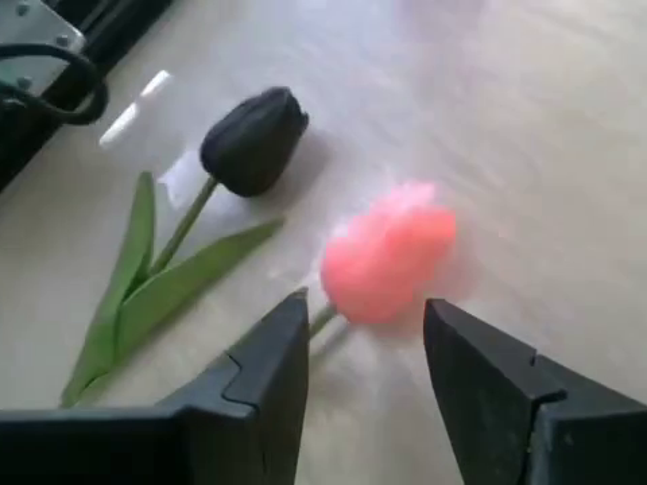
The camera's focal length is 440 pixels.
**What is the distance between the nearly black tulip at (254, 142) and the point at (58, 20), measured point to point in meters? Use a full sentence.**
The point at (58, 20) lies at a distance from the nearly black tulip at (254, 142) of about 0.161 m.

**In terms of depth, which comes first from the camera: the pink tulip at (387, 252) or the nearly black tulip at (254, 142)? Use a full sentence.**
Measured from the camera, the closer of the pink tulip at (387, 252) and the nearly black tulip at (254, 142) is the pink tulip.

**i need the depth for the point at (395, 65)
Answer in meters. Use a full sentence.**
From where the picture was taken, the point at (395, 65) is about 0.184 m away.

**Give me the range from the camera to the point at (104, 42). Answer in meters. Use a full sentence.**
In camera coordinates, the point at (104, 42) has a depth of 0.238 m.

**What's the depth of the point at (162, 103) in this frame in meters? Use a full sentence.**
The point at (162, 103) lies at roughly 0.223 m from the camera.

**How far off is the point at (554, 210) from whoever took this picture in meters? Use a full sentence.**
From the viewpoint of this photo, the point at (554, 210) is 0.145 m away.

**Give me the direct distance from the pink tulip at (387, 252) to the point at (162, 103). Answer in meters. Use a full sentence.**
The distance from the pink tulip at (387, 252) to the point at (162, 103) is 0.154 m.

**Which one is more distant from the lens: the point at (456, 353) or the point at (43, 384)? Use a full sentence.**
In this photo, of the point at (456, 353) and the point at (43, 384), the more distant one is the point at (43, 384).

